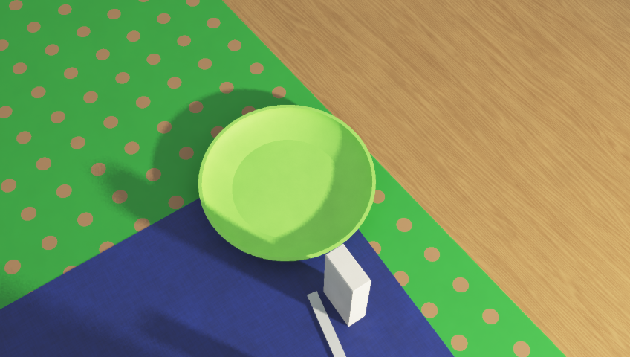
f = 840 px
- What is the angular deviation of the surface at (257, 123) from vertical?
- approx. 56°
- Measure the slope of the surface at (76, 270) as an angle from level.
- approx. 2°
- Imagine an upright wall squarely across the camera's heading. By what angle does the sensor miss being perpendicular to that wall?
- approx. 29°
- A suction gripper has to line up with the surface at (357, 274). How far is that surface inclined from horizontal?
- approx. 0°
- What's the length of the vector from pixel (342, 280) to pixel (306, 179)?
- approx. 0.17 m
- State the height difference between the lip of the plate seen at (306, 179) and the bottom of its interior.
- approx. 0.02 m
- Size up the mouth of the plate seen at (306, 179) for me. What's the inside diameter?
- approx. 0.17 m
